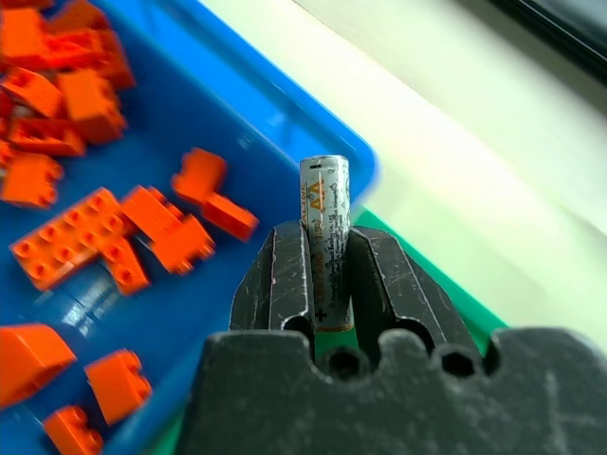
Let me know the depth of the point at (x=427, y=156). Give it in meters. 0.235 meters
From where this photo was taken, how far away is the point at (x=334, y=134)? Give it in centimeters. 19.8 centimeters
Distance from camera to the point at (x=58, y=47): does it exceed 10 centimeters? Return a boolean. True
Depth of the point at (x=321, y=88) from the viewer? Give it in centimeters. 23.4 centimeters
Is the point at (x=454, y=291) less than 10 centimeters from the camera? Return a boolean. False
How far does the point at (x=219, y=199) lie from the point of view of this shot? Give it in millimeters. 209 millimeters
